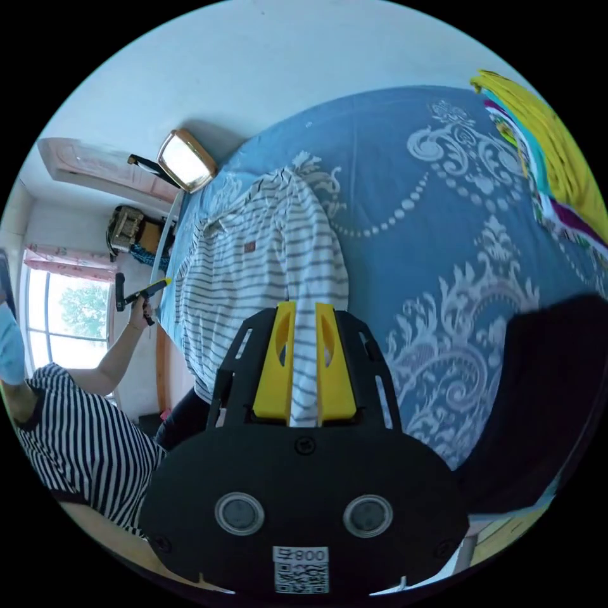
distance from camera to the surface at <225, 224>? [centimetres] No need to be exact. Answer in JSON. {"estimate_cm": 53}
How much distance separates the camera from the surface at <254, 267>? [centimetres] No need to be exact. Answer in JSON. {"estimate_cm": 42}
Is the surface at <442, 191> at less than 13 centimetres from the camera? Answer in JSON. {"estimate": false}
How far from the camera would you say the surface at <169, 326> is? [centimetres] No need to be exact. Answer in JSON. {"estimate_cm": 80}
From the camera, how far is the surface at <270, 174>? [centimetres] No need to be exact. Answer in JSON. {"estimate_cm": 41}
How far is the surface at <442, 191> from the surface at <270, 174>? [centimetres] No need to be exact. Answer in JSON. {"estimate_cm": 43}
